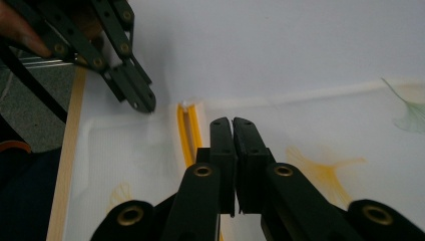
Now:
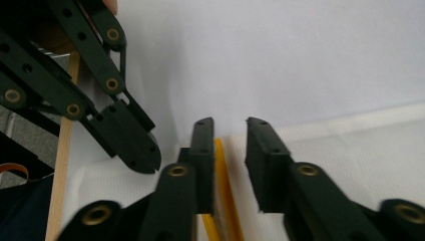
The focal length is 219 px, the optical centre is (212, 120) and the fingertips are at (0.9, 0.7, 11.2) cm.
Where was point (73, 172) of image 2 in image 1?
[83, 124]
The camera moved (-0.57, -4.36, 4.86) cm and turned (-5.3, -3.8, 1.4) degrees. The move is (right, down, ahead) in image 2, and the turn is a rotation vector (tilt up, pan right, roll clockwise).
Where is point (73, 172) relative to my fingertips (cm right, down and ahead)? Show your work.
In image 1: (83, 124)
Lens distortion: small
Corrected for the turn = (83, 124) rotated by (5.3, 3.8, -1.4) degrees = (102, 107)
Disparity in y = 107 - 172 = -65 px
Pixels from centre = 107 - 120 = -13 px
Depth = (focal length × move down - pixels from centre × move ahead) / disparity = (219 × (-4.36) - (-13) × 4.86) / (-65) = (-954.84 - (-63.18)) / (-65) = -891.66 / (-65) = 13.7 cm
Right of the camera = (x - centre x) × depth / focal length = (73 - 212) × 13.7 / 219 = -8.7 cm
Down from the camera = (y - centre y) × depth / focal length = (172 - 120) × 13.7 / 219 = 3.3 cm
From the fingertips = (right, down, depth) - fingertips = (-8.7, 3.3, 13.7) - (0.9, 0.7, 11.2) = (-9.6, 2.6, 2.5) cm
Between the fingers? no
